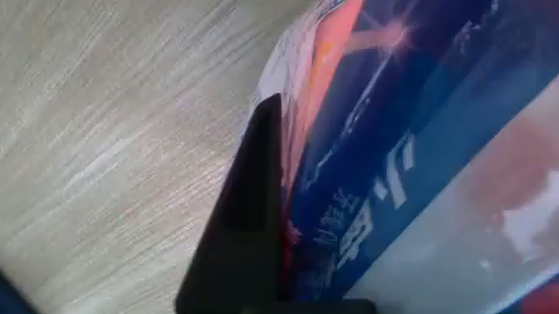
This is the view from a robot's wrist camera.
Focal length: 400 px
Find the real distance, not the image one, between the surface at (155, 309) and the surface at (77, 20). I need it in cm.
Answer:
Roughly 20.3 cm.
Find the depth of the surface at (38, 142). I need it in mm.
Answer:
The surface at (38, 142) sits about 280 mm away.
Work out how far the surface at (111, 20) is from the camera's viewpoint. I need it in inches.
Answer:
Estimated at 8.8 in.
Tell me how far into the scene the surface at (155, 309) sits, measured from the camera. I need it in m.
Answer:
Maybe 0.297 m.
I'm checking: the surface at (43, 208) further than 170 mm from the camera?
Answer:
yes
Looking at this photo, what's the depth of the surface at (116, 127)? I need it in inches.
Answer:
Estimated at 9.9 in.
